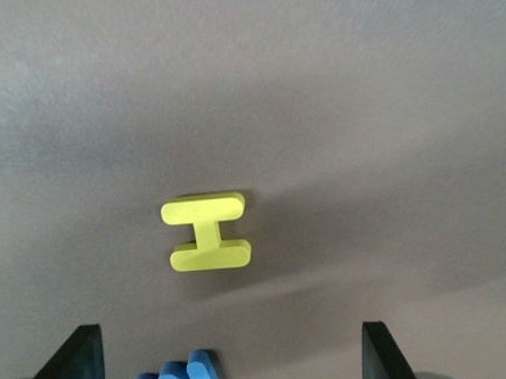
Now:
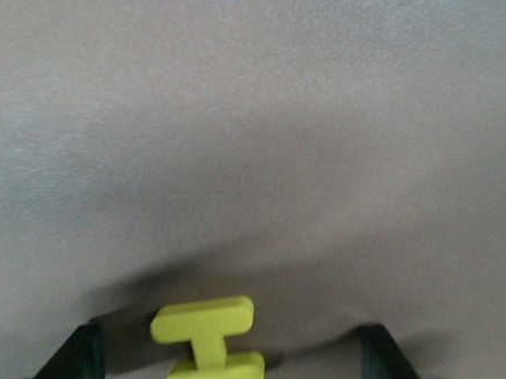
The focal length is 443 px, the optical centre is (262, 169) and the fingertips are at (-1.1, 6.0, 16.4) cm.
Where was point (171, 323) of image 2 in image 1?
[177, 208]
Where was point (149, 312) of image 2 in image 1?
[159, 203]
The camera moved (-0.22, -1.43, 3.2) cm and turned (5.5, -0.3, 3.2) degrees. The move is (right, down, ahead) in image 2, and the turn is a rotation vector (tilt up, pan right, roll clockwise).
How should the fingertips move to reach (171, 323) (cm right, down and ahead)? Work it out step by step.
Match in image 1: (177, 208)
Lens distortion: small
Without the rotation = (177, 208) rotated by (-5.5, 0.3, -3.2) degrees = (182, 256)
Disparity in y = 256 − 323 = -67 px
Pixels from centre = 256 − 169 = 87 px
Depth = (focal length × move down − pixels from centre × move ahead) / disparity = (443 × (-1.43) − 87 × 3.2) / (-67) = (-633.49 − 278.4) / (-67) = -911.89 / (-67) = 13.6 cm
Right of the camera = (x − centre x) × depth / focal length = (171 − 262) × 13.6 / 443 = -2.8 cm
Down from the camera = (y − centre y) × depth / focal length = (323 − 169) × 13.6 / 443 = 4.7 cm
From the fingertips = (right, down, depth) − fingertips = (-2.8, 4.7, 13.6) − (-1.1, 6.0, 16.4) = (-1.7, -1.3, -2.8) cm
If I closed now, would that point be between the fingertips? maybe
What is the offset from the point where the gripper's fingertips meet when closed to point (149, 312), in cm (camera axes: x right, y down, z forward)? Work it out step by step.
Match in image 1: (159, 203)
Lens distortion: small
Without the rotation = (159, 203) rotated by (-5.5, 0.3, -3.2) degrees = (163, 252)
Disparity in y = 252 − 312 = -60 px
Pixels from centre = 252 − 169 = 83 px
Depth = (focal length × move down − pixels from centre × move ahead) / disparity = (443 × (-1.43) − 83 × 3.2) / (-60) = (-633.49 − 265.6) / (-60) = -899.09 / (-60) = 15.0 cm
Right of the camera = (x − centre x) × depth / focal length = (149 − 262) × 15.0 / 443 = -3.8 cm
Down from the camera = (y − centre y) × depth / focal length = (312 − 169) × 15.0 / 443 = 4.8 cm
From the fingertips = (right, down, depth) − fingertips = (-3.8, 4.8, 15.0) − (-1.1, 6.0, 16.4) = (-2.7, -1.2, -1.4) cm
If I closed now, would that point be between the fingertips? maybe
